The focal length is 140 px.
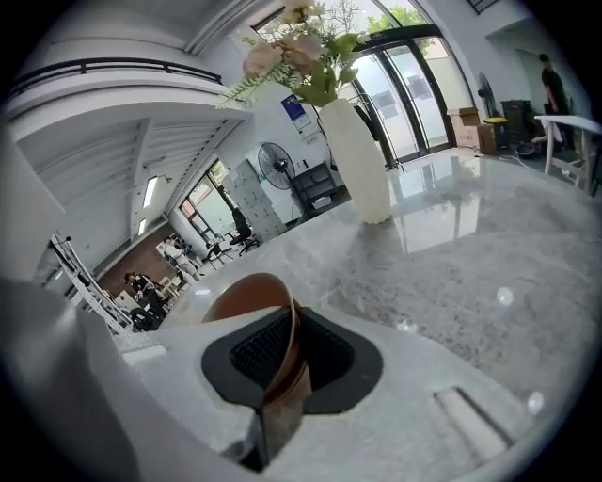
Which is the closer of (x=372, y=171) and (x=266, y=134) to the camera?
(x=372, y=171)

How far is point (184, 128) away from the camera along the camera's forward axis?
173.7cm

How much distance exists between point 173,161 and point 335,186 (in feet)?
11.93

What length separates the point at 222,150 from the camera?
113.75 inches

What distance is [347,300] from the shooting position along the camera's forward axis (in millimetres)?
160

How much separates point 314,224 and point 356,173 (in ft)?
0.63

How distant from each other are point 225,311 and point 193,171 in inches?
186.15

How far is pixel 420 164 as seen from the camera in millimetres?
1919

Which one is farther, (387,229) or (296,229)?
(296,229)

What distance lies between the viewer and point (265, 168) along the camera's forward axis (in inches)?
101.41

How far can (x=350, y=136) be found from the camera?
0.18 m

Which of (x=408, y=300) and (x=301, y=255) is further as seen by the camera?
(x=301, y=255)

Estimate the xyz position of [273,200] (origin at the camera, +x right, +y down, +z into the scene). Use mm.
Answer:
(-488, -739, 2801)

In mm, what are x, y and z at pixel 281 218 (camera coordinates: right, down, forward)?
(-332, -395, 2974)

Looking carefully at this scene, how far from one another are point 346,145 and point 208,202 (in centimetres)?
514.6

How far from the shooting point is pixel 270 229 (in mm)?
3349

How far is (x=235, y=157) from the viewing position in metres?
2.92
